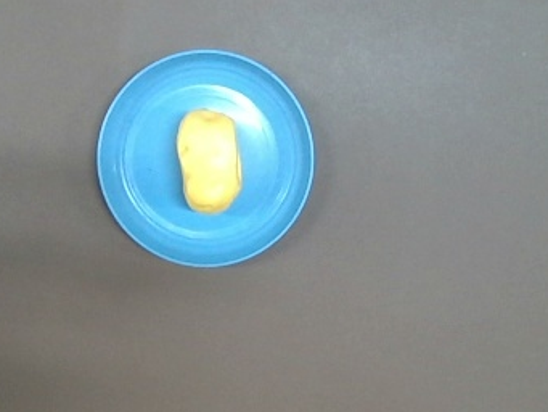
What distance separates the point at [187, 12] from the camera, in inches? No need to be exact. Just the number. 22
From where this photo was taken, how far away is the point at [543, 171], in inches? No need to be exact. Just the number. 24
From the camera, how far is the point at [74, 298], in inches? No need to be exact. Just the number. 23
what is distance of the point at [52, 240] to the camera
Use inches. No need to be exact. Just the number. 23
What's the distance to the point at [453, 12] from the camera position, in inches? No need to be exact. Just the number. 23
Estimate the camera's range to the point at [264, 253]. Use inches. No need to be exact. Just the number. 23
